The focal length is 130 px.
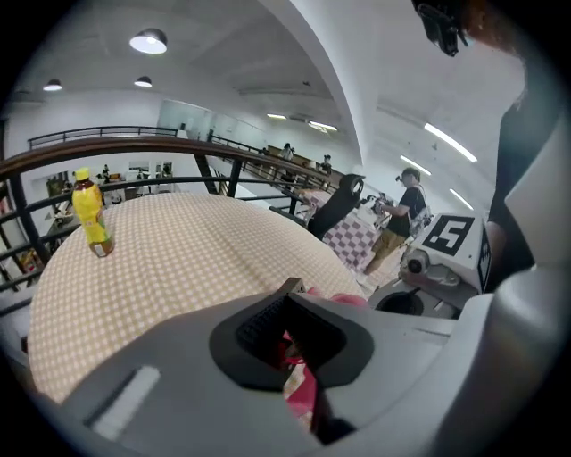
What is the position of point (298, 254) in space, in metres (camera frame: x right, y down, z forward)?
(0.048, 0.110, 0.491)

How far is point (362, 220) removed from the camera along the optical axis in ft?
4.91

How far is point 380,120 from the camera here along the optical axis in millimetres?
3166

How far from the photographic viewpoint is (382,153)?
4673 millimetres

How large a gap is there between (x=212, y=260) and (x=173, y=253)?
112mm

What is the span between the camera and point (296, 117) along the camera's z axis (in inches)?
207.82

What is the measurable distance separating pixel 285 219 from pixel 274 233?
172 mm

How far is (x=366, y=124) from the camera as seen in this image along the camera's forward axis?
288.8 centimetres

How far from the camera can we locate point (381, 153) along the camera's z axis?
469.7 cm

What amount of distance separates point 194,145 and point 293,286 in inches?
33.95

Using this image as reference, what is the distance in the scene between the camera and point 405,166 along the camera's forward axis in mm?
4351

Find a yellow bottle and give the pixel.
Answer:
(92, 218)

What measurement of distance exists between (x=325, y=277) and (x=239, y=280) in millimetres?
285

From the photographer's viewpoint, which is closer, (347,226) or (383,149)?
(347,226)

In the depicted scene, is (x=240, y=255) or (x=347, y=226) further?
(x=347, y=226)

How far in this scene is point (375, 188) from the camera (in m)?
5.17

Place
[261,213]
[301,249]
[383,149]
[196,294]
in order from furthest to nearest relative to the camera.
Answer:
1. [383,149]
2. [261,213]
3. [301,249]
4. [196,294]

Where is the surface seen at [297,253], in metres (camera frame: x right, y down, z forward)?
(0.045, 0.107, 0.495)
